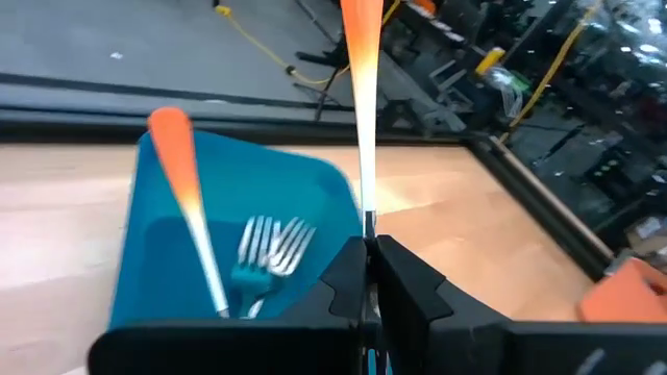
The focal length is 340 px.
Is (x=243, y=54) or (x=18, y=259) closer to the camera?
(x=18, y=259)

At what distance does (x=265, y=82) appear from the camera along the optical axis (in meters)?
2.20

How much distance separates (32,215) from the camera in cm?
18.5

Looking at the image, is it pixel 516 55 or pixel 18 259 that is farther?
pixel 516 55

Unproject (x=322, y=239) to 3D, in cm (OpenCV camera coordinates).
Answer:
(-1.0, 3.4, 24.1)

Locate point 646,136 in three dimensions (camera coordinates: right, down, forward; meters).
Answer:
(2.417, -0.421, 2.603)

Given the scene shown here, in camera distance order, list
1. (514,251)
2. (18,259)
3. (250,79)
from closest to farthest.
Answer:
(18,259) → (514,251) → (250,79)

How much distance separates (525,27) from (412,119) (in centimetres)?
315.5

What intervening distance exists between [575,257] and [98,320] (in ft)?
1.89

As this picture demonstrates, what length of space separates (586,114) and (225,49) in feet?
9.63

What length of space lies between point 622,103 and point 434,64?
1619 millimetres

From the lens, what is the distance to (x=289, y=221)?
0.26 metres

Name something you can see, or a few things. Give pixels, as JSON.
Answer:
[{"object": "orange-handled fork", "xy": [362, 63]}]

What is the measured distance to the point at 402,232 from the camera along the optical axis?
1.111 ft

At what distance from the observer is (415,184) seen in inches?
16.47

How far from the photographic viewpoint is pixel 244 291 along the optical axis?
8.38 inches

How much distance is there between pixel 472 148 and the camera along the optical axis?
23.23 inches

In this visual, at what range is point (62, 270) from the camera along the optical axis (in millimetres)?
174
